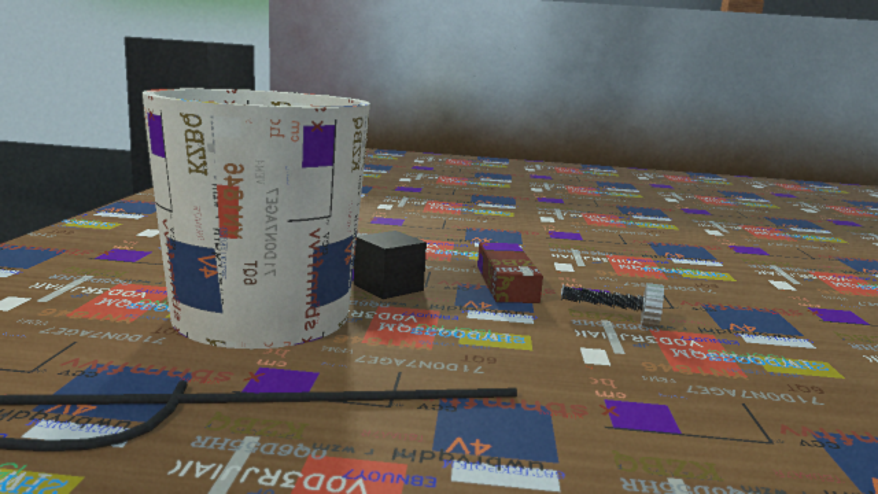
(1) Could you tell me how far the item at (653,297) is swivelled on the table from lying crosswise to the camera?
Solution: 15 deg
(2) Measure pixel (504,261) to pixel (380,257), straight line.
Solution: 0.080 metres
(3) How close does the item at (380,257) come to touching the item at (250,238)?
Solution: 0.020 metres
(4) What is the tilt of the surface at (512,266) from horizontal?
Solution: 1 deg
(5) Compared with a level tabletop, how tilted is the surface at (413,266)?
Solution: 90 deg
